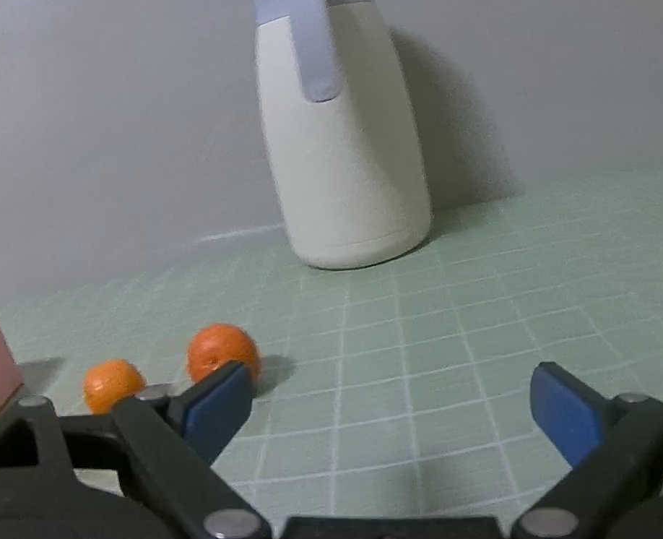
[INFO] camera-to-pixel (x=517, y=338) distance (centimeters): 28.8
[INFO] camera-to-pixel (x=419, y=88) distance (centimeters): 50.3
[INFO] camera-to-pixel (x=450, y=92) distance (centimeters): 50.1
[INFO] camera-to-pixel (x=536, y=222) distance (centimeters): 44.5
